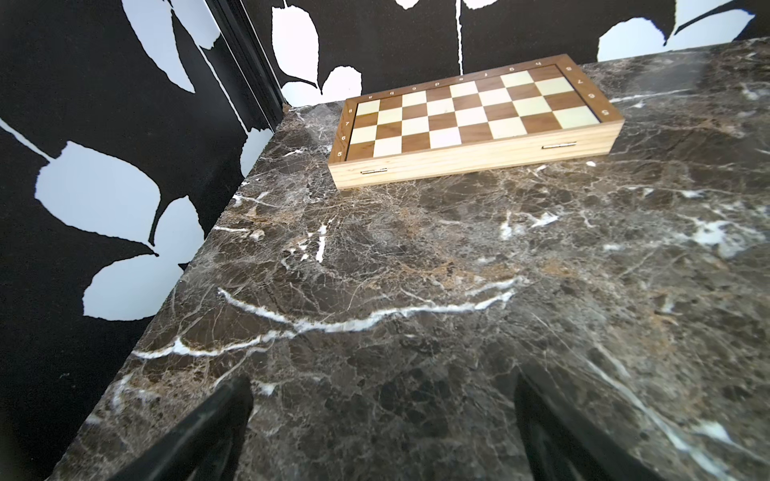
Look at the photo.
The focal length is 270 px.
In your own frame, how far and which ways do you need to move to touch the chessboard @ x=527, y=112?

right: 0.130 m, up: 0.070 m and forward: 0.190 m

